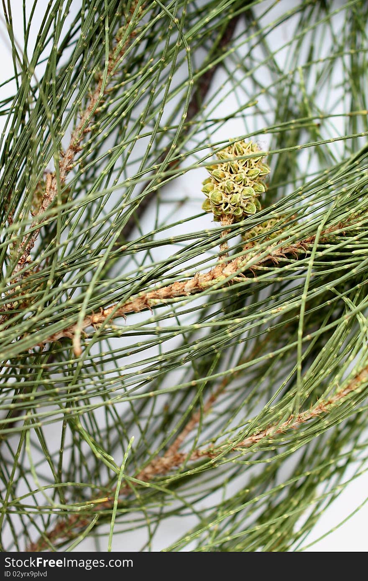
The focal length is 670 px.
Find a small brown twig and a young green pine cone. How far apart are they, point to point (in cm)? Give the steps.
Small brown twig: pixel (187, 287), depth ≈ 13.6 cm
Young green pine cone: pixel (235, 183), depth ≈ 14.1 cm
Offset across the image ≈ 2.4 cm
Depth offset = 14.1 - 13.6 = 0.5 cm
Straight-line distance = √(offset across the image² + depth offset²) = √(2.4² + 0.5²) = 2.5 cm
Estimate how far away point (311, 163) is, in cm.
18.9
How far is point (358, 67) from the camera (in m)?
0.18
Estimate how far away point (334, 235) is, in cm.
14.0
